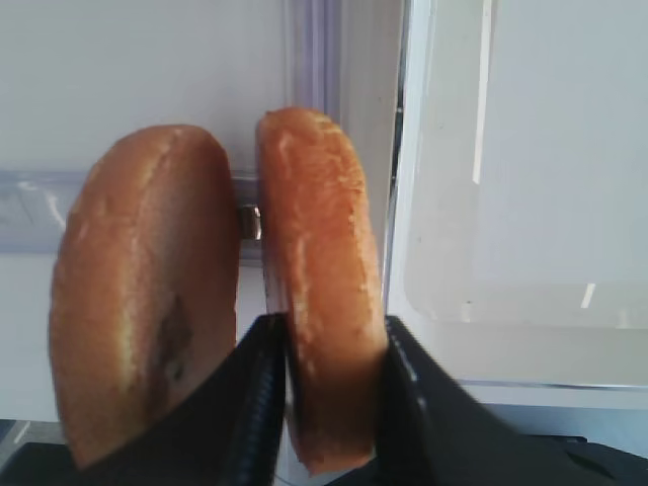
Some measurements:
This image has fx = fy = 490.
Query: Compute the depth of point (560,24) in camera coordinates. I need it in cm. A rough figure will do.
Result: I'd say 15 centimeters.
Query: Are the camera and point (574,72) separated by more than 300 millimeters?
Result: Nope.
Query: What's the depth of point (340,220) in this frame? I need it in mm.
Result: Roughly 94 millimeters.
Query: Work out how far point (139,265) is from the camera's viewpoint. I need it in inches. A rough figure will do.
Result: About 4 inches.
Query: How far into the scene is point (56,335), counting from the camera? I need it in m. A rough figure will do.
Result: Depth: 0.09 meters.
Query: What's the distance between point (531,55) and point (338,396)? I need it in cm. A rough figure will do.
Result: Approximately 12 centimeters.
